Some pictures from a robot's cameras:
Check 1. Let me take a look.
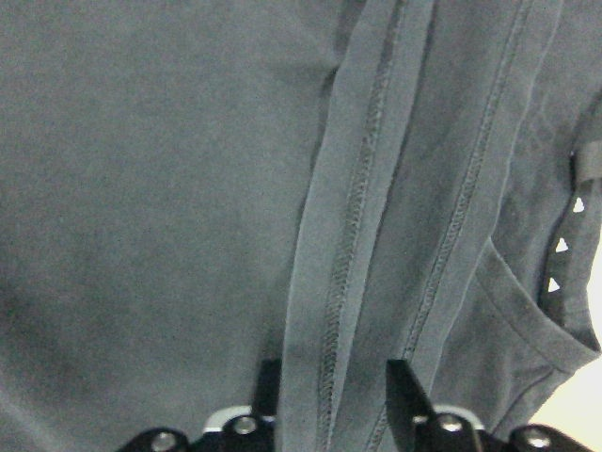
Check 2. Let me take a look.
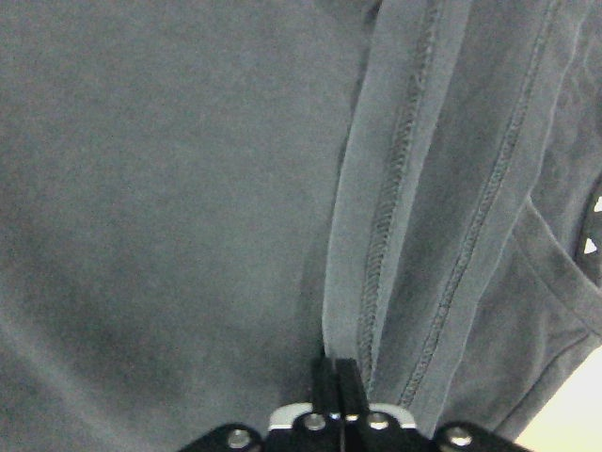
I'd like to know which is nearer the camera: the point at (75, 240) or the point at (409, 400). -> The point at (75, 240) is nearer the lens.
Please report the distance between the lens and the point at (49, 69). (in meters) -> Estimated at 0.143 metres.
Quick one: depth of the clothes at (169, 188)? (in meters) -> I'd say 0.154 metres.
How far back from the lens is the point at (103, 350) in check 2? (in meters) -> Depth: 0.152 metres.
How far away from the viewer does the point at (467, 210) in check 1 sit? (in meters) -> 0.196 metres.
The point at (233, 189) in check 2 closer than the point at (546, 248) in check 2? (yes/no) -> Yes.
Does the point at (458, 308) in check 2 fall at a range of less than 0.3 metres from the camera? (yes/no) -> Yes.
